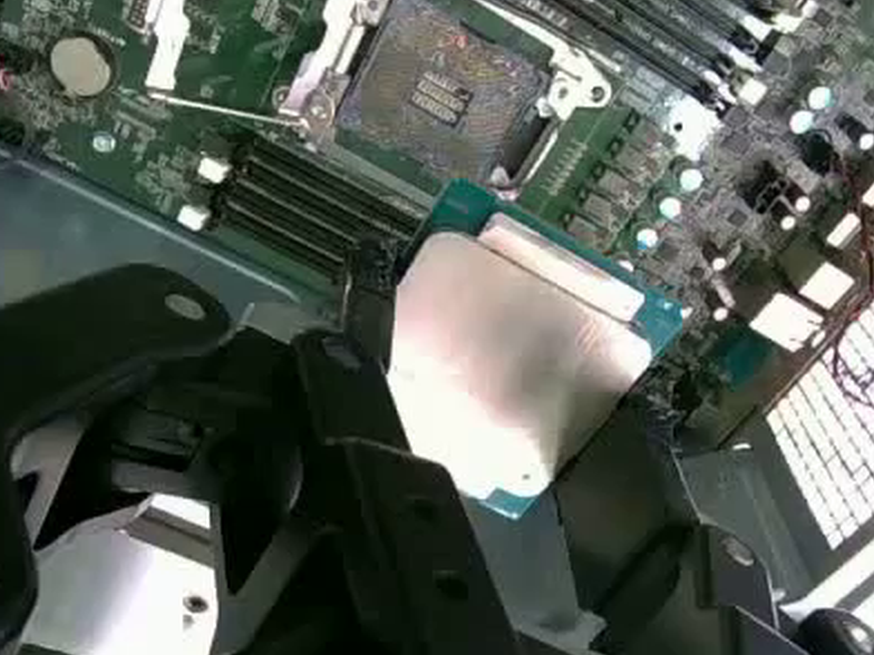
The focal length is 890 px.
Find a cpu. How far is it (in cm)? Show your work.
Position in the image: (516, 362)
Edge pixels: (397, 286), (603, 420)
Span in pixels = √((603 − 397)² + (420 − 286)²) = 246 px
Physical span ≈ 4.2 cm
Distance from the camera = focal length × physical span ÷ span in pixels = 890 × 4.2 ÷ 246 = 15.2 cm
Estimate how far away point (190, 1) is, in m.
0.293
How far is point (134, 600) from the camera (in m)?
0.404
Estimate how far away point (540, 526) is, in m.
0.315
